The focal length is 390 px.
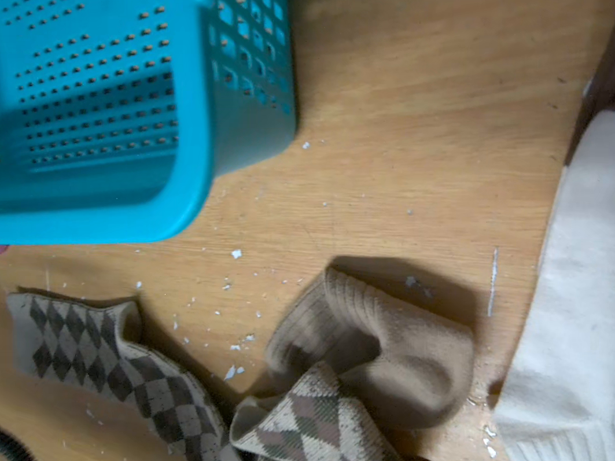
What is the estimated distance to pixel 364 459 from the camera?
0.605 ft

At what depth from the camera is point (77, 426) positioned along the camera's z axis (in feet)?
1.239

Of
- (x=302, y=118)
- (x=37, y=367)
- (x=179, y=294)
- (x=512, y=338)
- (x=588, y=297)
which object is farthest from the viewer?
(x=37, y=367)

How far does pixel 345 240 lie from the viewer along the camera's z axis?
8.47 inches

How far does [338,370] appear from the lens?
0.729 feet

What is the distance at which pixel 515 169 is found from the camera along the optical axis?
16.8cm

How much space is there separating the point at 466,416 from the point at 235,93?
18.0cm

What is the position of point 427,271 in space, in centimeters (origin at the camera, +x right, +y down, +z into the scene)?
(6.2, 2.0, 19.3)

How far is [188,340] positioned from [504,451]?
21.8cm

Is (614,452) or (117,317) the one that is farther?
(117,317)

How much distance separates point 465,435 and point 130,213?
0.185m

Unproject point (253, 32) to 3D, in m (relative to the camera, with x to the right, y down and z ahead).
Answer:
(-0.021, -0.075, 0.171)

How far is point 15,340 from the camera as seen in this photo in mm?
412

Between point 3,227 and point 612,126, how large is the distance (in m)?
0.244

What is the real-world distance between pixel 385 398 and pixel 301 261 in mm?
87

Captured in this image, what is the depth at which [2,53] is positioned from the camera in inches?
13.58

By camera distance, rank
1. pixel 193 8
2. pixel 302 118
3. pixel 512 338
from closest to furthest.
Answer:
pixel 193 8 < pixel 512 338 < pixel 302 118

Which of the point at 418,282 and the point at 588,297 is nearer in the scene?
the point at 588,297

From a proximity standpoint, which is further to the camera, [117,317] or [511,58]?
[117,317]

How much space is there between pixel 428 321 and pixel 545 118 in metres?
0.097

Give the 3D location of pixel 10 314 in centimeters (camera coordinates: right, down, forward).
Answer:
(-28.9, 8.0, 41.2)

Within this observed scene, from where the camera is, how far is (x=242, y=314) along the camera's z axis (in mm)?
260

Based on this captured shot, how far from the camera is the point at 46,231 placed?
0.160m
